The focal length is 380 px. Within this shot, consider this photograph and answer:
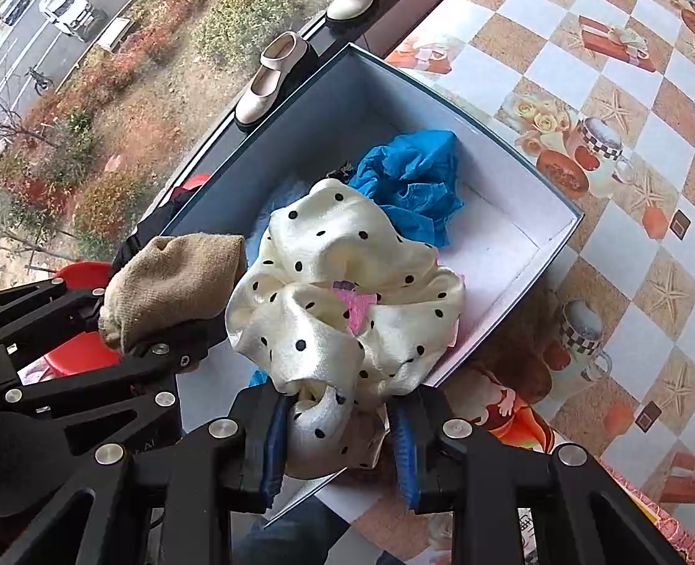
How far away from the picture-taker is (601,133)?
0.28 m

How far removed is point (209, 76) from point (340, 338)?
5.684ft

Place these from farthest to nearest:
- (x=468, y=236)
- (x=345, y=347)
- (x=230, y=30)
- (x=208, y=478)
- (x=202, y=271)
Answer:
(x=230, y=30)
(x=468, y=236)
(x=202, y=271)
(x=345, y=347)
(x=208, y=478)

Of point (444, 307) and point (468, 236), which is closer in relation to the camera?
point (444, 307)

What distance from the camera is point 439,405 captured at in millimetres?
93

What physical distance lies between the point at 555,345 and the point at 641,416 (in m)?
0.11

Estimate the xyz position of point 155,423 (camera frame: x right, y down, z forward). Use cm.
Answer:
(-5.8, 4.4, 10.0)

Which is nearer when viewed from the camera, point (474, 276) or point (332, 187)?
point (332, 187)

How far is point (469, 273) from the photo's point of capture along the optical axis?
0.30 metres

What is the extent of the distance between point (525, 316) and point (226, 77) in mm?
1600

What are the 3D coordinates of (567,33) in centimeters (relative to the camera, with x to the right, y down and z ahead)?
(24.0, -26.3, 29.5)

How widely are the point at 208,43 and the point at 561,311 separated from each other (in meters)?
1.80

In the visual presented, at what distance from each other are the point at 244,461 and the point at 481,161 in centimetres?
24.8

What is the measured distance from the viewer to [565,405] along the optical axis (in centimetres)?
26.6

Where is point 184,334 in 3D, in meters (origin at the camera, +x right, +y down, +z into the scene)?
(-0.066, 0.022, 0.146)

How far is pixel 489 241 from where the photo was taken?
0.30 meters

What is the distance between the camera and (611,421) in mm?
253

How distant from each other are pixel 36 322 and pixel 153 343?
0.189 ft

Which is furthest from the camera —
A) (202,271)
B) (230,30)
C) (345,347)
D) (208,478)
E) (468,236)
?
(230,30)

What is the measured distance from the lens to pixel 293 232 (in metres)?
0.10

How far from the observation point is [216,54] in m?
1.43

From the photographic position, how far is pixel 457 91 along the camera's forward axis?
1.047 feet

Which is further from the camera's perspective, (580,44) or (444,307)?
(580,44)
